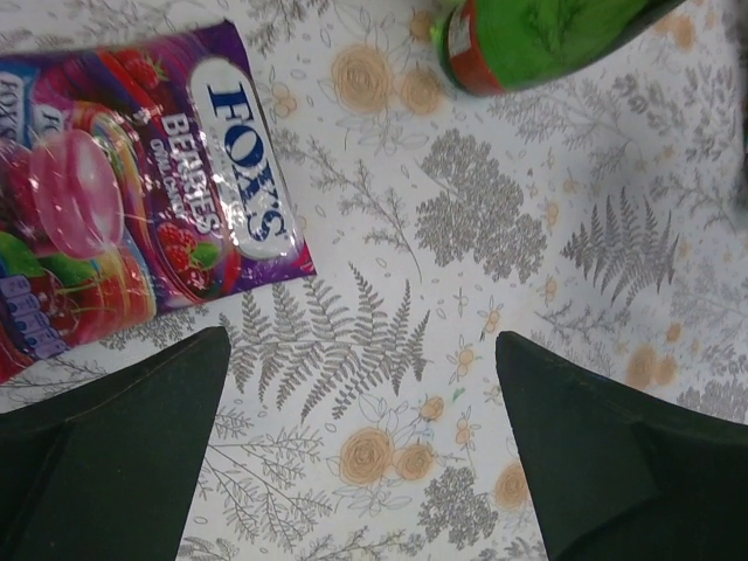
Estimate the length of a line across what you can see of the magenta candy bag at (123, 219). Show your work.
True span: about 11.6 cm
Opposite edges: (70, 51), (154, 314)
Span in the image = sqrt((154 - 70)^2 + (314 - 51)^2) = 276 px
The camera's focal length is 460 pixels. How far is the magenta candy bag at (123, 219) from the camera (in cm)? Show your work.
Distance = focal length * true span / span in the image = 460 * 11.6 / 276 = 19.3 cm
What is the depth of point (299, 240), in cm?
24.3
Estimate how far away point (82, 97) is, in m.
0.185
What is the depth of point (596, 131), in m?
0.361
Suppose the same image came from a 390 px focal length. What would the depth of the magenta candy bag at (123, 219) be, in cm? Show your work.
Distance = focal length * true span / span in the image = 390 * 11.6 / 276 = 16.4 cm
